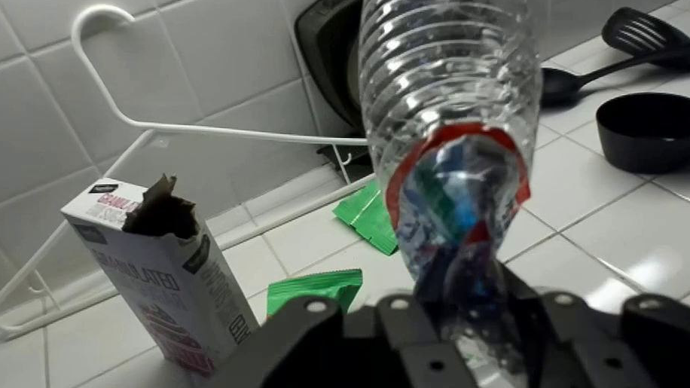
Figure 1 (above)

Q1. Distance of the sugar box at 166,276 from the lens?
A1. ~36.3 centimetres

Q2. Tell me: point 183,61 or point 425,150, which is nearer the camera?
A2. point 425,150

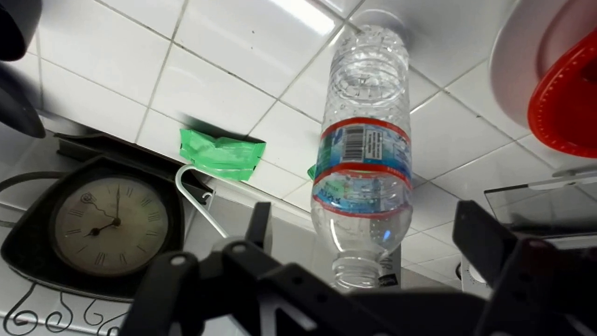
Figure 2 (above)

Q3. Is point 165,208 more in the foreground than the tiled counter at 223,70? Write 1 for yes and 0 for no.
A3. 0

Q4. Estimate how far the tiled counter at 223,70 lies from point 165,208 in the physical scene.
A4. ~22.4 centimetres

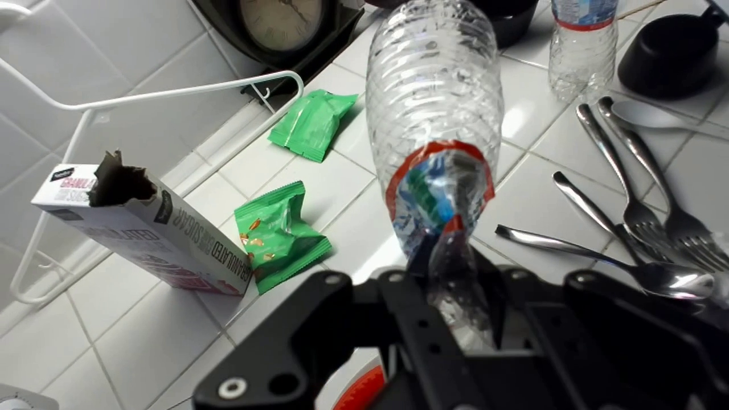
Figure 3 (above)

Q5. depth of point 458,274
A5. ~14.0 centimetres

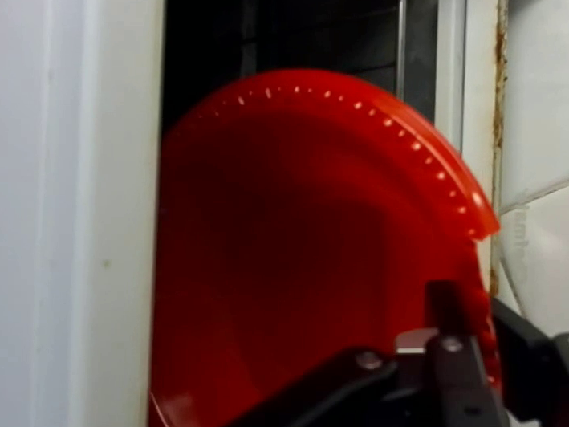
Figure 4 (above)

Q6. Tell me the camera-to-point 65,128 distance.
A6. ~11.0 centimetres

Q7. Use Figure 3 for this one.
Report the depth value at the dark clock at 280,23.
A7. ~53.1 centimetres

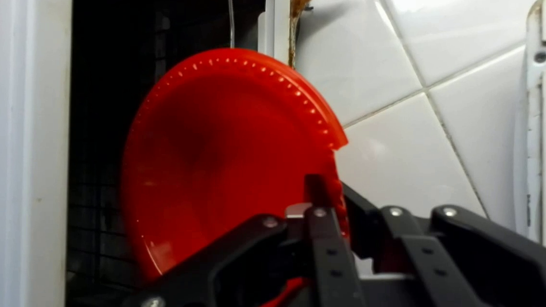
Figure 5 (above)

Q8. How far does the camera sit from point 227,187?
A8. ~21.4 centimetres

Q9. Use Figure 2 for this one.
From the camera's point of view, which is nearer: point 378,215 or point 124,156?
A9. point 378,215

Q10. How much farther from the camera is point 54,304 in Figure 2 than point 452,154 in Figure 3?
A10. 22.8 centimetres

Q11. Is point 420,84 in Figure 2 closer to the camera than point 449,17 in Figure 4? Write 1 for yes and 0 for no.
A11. 0

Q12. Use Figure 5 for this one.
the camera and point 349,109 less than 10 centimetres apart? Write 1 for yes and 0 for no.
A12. 0

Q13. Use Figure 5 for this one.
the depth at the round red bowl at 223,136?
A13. ~20.6 centimetres

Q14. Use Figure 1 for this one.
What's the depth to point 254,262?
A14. ~55.1 centimetres

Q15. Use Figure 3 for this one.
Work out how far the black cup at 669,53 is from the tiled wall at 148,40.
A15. ~54.0 centimetres

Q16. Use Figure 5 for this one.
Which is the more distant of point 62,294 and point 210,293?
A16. point 62,294

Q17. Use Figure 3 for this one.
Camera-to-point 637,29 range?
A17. ~47.6 centimetres

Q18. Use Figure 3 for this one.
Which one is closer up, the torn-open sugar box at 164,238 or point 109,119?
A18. the torn-open sugar box at 164,238

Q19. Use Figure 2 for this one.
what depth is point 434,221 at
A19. ~53.2 centimetres

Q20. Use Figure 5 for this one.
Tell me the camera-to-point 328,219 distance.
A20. ~12.3 centimetres

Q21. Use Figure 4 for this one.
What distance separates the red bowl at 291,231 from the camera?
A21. ~20.8 centimetres

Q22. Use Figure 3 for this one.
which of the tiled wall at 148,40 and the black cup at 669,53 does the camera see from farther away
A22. the tiled wall

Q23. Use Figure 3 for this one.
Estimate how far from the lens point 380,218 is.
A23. ~43.1 centimetres

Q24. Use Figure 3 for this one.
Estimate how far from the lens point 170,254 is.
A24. ~36.3 centimetres

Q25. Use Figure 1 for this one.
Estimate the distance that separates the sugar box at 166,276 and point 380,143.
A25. ~24.0 centimetres

